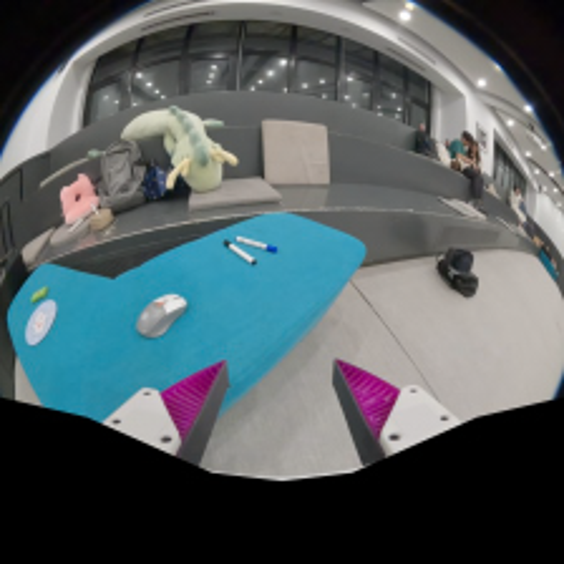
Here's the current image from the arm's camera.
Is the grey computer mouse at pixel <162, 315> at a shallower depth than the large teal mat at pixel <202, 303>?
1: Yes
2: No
1

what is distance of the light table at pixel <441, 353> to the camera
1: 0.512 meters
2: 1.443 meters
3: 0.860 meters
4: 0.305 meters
3

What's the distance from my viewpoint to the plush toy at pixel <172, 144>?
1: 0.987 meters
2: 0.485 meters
1

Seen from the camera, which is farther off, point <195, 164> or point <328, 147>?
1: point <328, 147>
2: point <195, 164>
1

